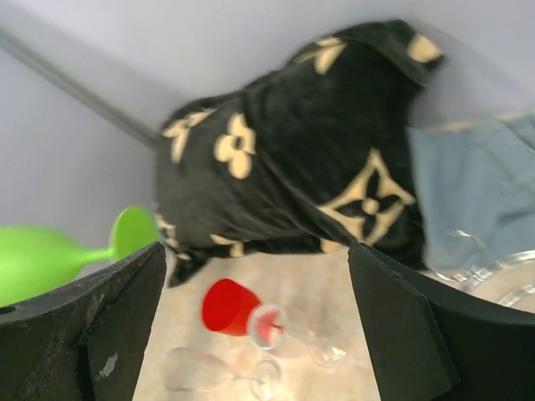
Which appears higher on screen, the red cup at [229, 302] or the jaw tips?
the jaw tips
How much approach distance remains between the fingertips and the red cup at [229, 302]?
12.4 cm
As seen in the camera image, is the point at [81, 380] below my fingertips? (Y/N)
Y
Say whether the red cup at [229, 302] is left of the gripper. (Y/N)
Y
